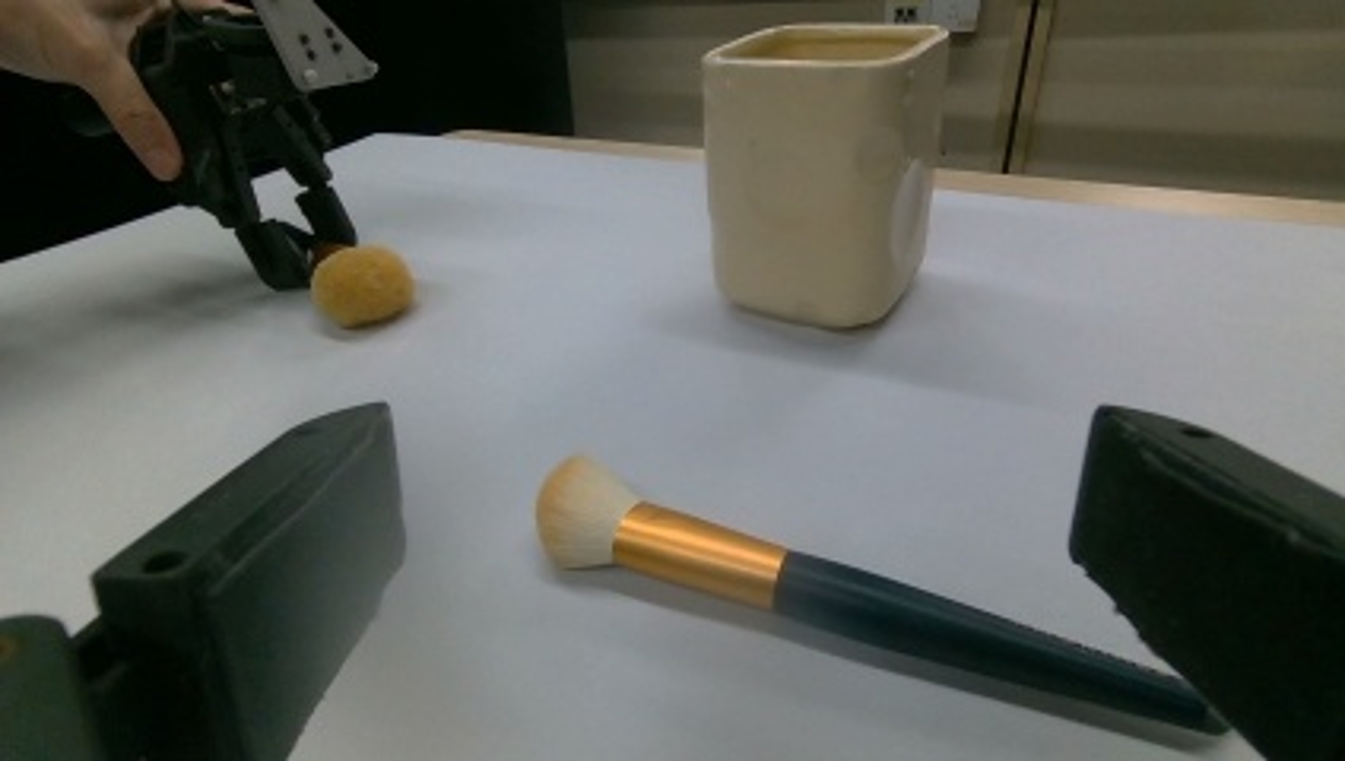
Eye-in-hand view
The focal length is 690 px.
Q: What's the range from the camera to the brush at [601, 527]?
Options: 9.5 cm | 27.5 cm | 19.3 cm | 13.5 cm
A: 19.3 cm
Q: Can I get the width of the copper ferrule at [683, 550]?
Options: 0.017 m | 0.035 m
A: 0.017 m
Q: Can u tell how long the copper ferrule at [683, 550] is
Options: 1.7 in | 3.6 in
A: 1.7 in
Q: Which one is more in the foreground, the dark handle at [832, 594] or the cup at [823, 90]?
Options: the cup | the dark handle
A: the dark handle
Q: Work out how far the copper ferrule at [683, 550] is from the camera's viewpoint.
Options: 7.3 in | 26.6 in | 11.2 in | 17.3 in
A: 7.3 in
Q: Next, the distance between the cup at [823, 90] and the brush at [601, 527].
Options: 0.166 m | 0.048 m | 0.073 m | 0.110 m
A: 0.166 m
